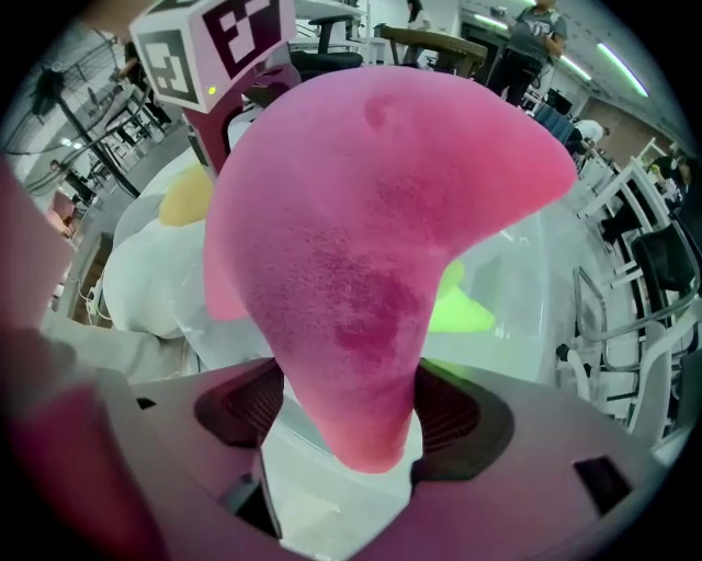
Seen from the camera, the surface at 376,312 lies at a depth of 6 cm.
Along the optical axis, the surface at 411,402 lies beyond the surface at 448,412 by 2 cm.
From the viewpoint of this photo, the surface at 391,325 is 6 cm away.
Measured point to point, the surface at 448,412 and the surface at 391,325 are 4 cm apart.
From the lens, the surface at 253,409 is about 5 cm away.
The camera sees the surface at 399,333 at a depth of 6 cm.
The surface at 387,322 lies at roughly 6 cm from the camera.
